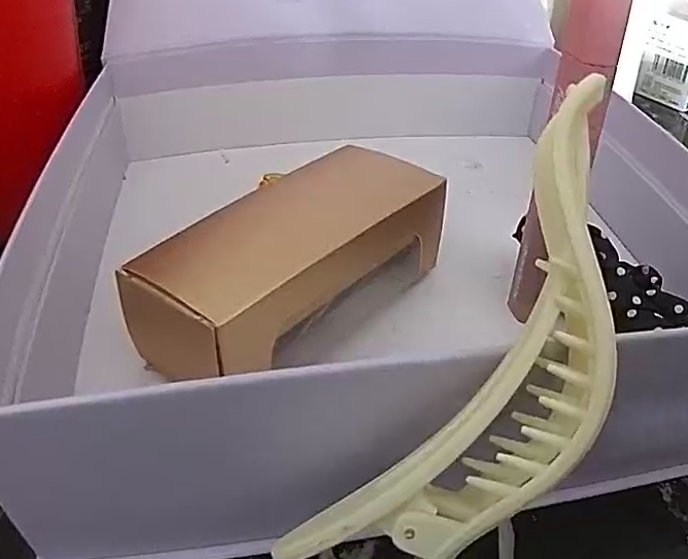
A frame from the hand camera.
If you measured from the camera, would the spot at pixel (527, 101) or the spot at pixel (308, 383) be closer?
The spot at pixel (308, 383).
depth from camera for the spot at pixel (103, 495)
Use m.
Approx. 0.122 meters.
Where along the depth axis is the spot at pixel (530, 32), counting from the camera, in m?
Approx. 0.303 meters.
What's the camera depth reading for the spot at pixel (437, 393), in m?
Approx. 0.120 meters.
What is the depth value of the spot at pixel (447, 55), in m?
Approx. 0.301 meters.
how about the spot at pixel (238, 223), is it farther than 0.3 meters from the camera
No.
